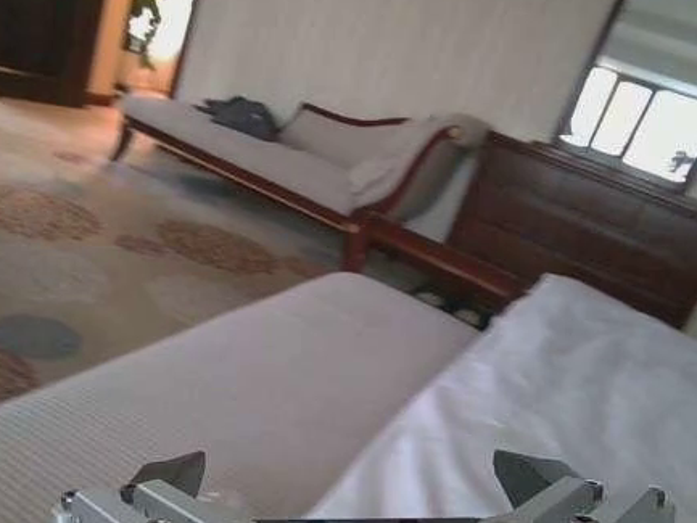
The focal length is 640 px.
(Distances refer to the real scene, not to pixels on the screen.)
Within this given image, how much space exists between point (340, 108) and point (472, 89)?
2.542ft

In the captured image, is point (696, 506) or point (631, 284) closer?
point (696, 506)

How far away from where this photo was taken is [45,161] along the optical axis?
124.90 inches

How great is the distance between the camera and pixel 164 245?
8.719 feet

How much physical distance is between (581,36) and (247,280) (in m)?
2.124

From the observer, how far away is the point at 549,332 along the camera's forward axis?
116.2 centimetres

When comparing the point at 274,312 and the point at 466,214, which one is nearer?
the point at 274,312

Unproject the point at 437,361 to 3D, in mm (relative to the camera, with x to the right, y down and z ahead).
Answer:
(184, 209, 1318)

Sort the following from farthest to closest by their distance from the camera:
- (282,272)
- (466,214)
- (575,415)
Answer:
(466,214), (282,272), (575,415)

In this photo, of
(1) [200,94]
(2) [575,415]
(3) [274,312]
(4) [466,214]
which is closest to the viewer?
(2) [575,415]

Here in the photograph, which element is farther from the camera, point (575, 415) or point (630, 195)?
point (630, 195)

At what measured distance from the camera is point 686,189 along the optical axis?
3213mm

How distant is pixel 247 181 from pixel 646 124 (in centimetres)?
200.2

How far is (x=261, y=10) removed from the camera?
13.047 feet

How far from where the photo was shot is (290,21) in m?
3.915

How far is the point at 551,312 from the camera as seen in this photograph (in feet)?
4.232

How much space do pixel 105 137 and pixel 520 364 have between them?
3.721 m

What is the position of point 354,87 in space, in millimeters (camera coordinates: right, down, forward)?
(35, -1008, 3817)

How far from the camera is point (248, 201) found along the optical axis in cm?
380.6

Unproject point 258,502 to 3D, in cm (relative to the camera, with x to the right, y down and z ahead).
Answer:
(-10.5, 28.2, 71.5)

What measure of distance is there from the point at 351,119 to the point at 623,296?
178.7cm

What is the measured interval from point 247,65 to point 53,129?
123.6 cm

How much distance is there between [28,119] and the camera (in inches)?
150.12
